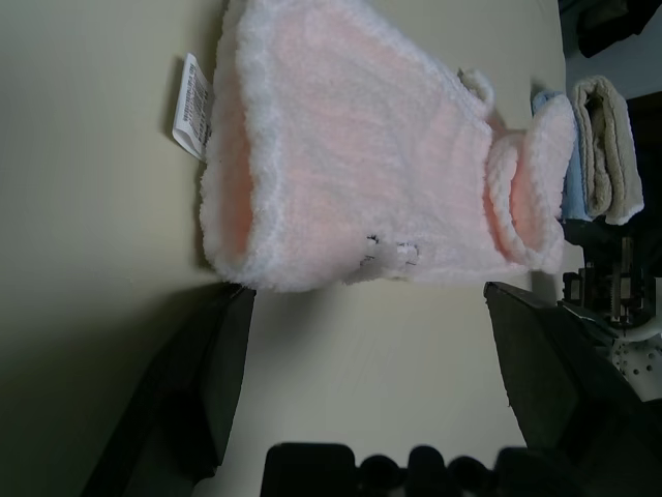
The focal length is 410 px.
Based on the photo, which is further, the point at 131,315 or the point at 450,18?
the point at 450,18

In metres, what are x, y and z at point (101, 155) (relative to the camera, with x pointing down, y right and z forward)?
(-0.023, -0.055, 0.098)

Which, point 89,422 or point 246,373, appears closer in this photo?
point 89,422

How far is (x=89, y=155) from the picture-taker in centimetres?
9.6

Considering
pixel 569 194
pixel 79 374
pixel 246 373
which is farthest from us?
pixel 569 194

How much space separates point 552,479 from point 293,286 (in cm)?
8.3

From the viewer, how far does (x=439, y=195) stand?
22.4 cm

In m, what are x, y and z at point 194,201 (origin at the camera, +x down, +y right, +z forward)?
(-0.015, -0.039, 0.118)

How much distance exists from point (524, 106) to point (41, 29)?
49.4cm

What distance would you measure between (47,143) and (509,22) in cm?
48.7

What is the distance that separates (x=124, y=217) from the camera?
0.332 ft

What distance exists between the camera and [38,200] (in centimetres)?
8.7

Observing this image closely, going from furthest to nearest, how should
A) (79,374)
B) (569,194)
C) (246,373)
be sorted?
1. (569,194)
2. (246,373)
3. (79,374)

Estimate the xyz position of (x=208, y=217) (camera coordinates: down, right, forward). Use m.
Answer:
(-0.010, -0.035, 0.116)

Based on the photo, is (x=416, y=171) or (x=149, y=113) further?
(x=416, y=171)

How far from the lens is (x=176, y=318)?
11.1cm

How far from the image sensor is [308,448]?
2.57 inches

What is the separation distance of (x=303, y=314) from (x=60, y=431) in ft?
0.27

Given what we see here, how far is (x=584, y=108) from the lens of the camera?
48.3 cm

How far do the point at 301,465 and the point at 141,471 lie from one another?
0.03 metres

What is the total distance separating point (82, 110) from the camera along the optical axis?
0.10 meters

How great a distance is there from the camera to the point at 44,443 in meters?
0.09

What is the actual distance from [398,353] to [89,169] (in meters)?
0.16
